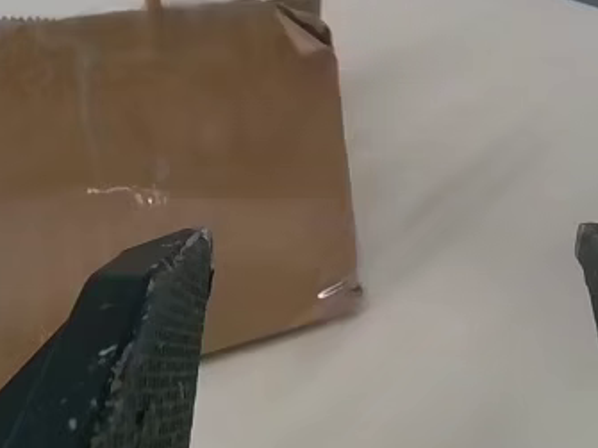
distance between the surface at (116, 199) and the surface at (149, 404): 7 inches
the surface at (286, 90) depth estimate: 9 inches
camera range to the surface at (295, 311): 11 inches
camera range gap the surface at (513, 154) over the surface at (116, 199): 6 inches
